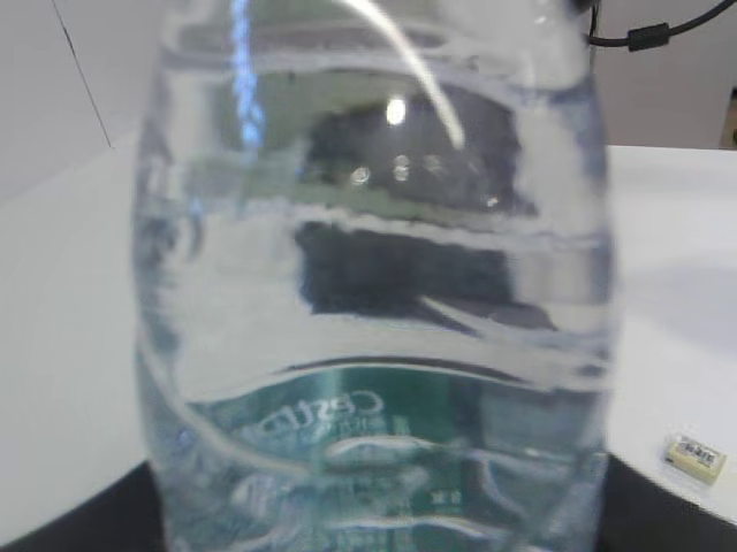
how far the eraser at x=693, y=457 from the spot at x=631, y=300 18.2 centimetres
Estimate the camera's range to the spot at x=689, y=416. 43.3 centimetres
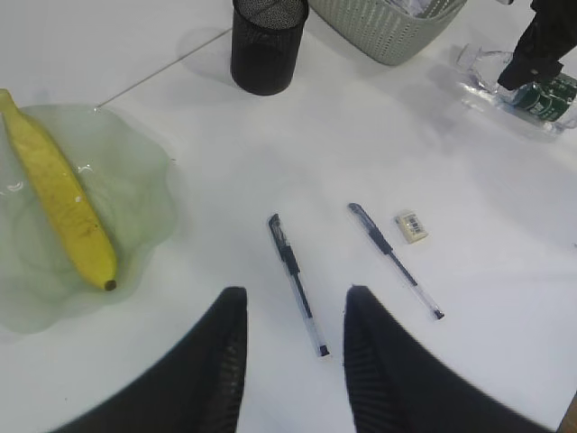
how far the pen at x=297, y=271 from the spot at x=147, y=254 14.9 centimetres
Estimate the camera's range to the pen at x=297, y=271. 44.8 centimetres
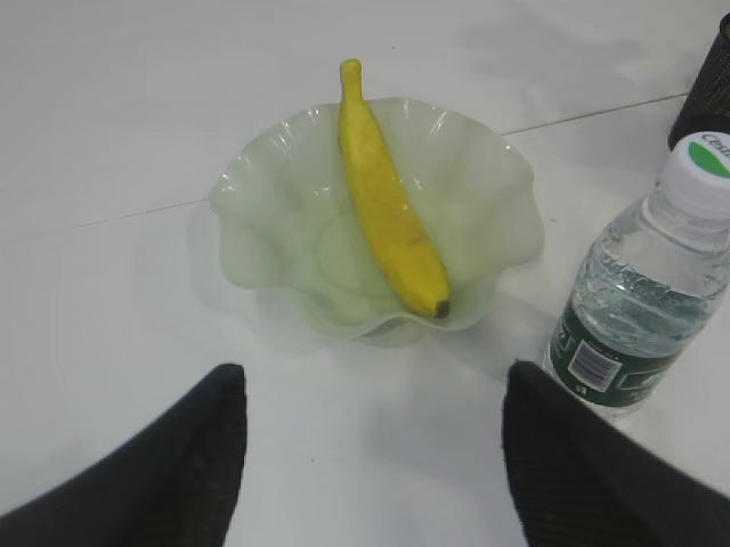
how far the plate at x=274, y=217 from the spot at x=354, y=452 17.8 centimetres
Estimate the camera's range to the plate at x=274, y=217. 40.8 centimetres
